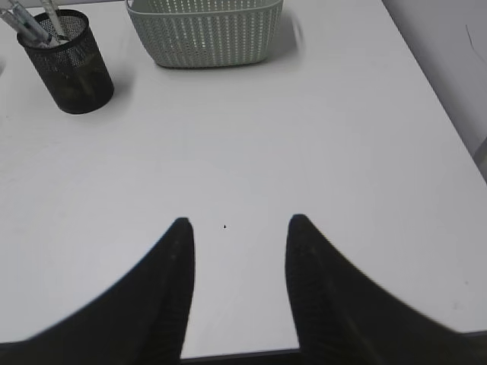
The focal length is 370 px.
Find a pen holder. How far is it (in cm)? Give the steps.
Pixel: (68, 65)
Endpoints: (38, 74), (94, 39)
Span in pixels = √((94 − 38)² + (74 − 39)²) = 66 px
True span ≈ 7.7 cm
Distance from the camera = focal length × true span ÷ span in pixels = 370 × 7.7 ÷ 66 = 43.2 cm
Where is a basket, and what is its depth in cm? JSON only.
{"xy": [205, 34], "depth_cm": 47.3}
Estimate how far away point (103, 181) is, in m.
0.408
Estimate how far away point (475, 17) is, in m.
0.462
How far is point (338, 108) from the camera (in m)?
0.458
